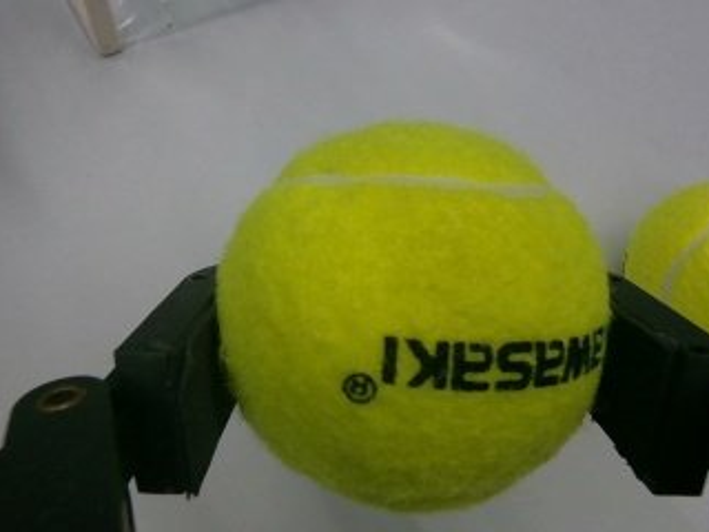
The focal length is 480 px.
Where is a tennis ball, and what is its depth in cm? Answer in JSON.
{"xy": [415, 291], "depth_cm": 6.1}
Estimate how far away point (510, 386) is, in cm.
6.1
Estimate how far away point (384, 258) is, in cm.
6.2
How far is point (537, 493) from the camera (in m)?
0.17
